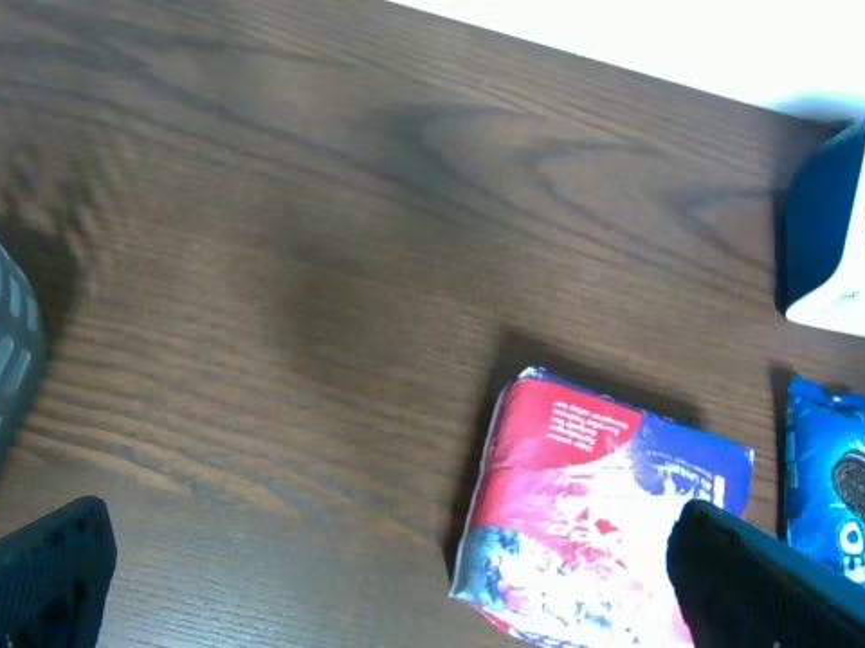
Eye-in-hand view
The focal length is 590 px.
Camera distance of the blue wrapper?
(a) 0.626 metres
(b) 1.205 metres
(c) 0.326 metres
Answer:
(c) 0.326 metres
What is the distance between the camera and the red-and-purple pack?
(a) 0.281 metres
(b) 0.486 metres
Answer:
(a) 0.281 metres
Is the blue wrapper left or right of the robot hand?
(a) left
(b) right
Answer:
(b) right
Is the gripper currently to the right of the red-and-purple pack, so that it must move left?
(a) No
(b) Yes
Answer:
(a) No
